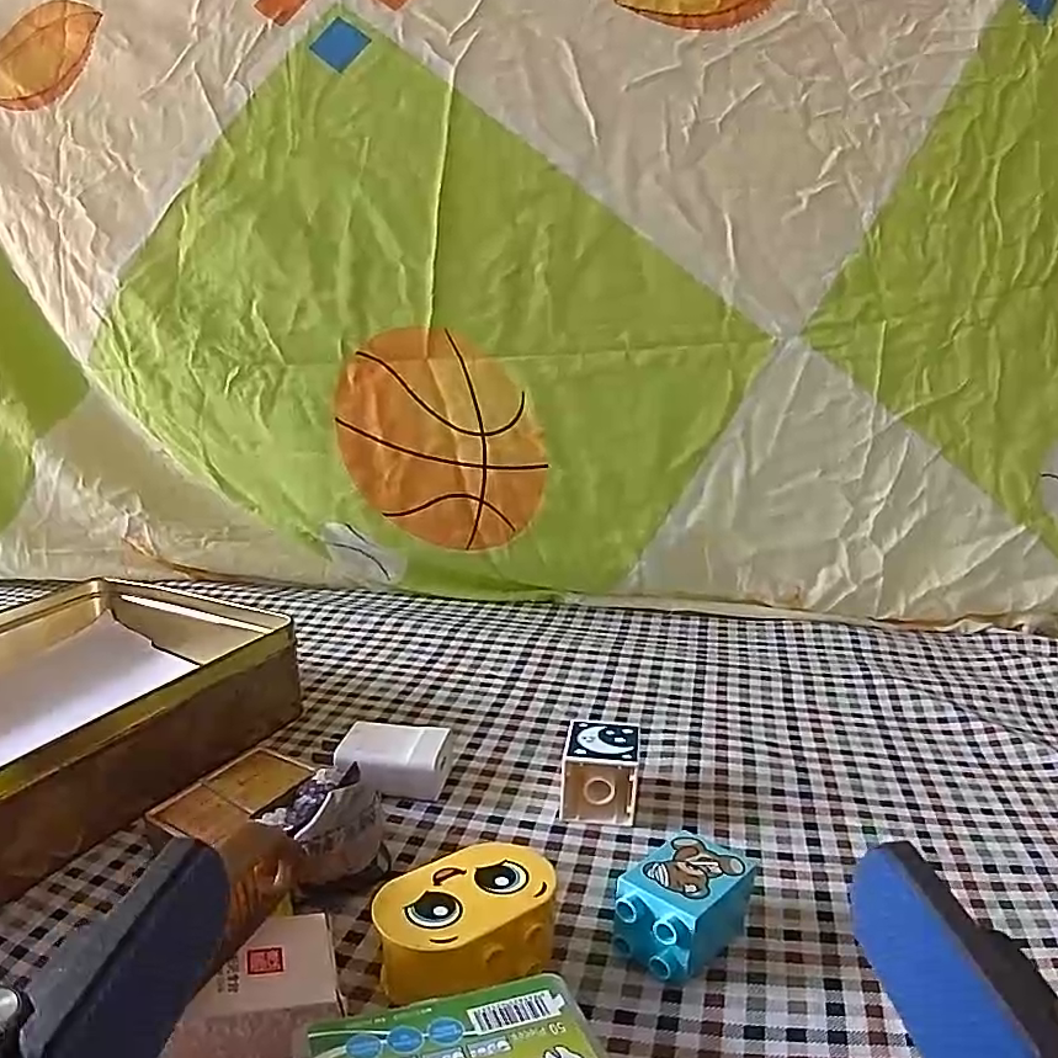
the blue block @ [682, 902] or the basketball-print sheet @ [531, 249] nearer to camera
Options: the blue block | the basketball-print sheet
Answer: the blue block
Can you estimate how long the white charger is?
Options: 40 cm | 10 cm | 5 cm | 20 cm
Answer: 5 cm
How wide should I open the fingers to get around the white cube?
Options: 7 cm | 3 cm | 15 cm
Answer: 3 cm
Depth-wise, which is further back, the yellow face block @ [463, 920] or the white cube?
Options: the yellow face block | the white cube
Answer: the white cube
